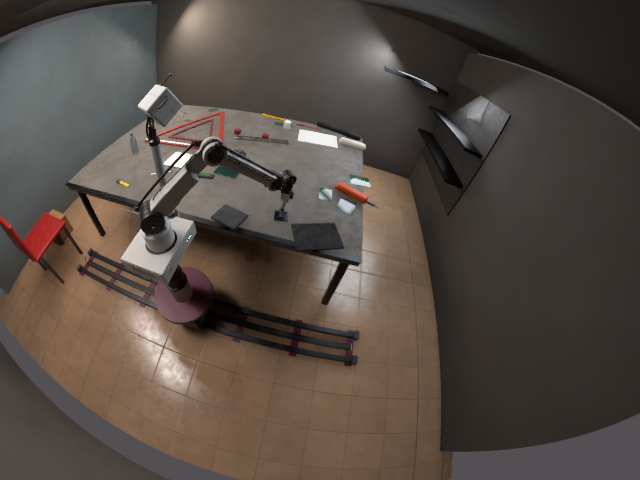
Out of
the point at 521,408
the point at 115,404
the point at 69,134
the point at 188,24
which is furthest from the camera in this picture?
the point at 188,24

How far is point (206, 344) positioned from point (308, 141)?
209.0 cm

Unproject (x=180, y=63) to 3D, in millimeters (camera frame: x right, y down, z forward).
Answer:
(-2238, -2831, 2718)

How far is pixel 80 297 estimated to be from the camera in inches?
56.78

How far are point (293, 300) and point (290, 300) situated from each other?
26mm

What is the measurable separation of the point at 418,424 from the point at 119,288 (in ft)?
9.199

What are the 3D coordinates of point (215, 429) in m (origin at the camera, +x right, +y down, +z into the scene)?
(-0.721, 1.307, 1.209)

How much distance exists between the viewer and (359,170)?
217.3 centimetres

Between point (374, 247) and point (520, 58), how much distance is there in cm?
261.3

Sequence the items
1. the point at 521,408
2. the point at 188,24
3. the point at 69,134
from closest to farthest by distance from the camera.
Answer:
the point at 521,408, the point at 69,134, the point at 188,24

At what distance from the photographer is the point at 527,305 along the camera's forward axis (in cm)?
112.9

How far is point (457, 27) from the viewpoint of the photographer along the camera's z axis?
150.4 cm

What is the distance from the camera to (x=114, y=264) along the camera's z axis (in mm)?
1734

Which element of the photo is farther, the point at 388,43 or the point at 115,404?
the point at 388,43

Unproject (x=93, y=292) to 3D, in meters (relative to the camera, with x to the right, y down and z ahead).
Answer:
(-2.108, 0.489, 1.527)

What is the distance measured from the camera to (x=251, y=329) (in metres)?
1.764

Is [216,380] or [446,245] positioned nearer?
[216,380]

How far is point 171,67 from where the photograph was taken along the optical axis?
108.43 inches

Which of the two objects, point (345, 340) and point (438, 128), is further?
point (438, 128)

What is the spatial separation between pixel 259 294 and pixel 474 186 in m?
2.266

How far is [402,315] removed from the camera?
7.051 ft

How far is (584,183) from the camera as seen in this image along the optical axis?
78.4 cm

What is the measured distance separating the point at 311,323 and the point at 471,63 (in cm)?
358.9
